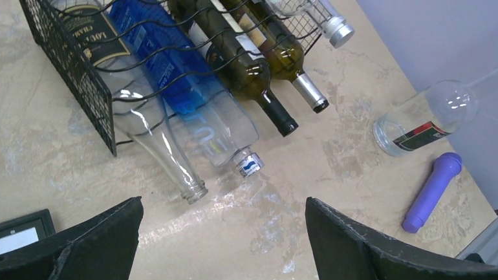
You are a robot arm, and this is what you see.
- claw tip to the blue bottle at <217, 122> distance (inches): 8.7
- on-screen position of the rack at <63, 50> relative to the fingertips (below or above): above
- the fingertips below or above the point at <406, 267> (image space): above
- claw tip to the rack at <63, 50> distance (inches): 10.0
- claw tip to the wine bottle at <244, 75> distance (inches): 12.0
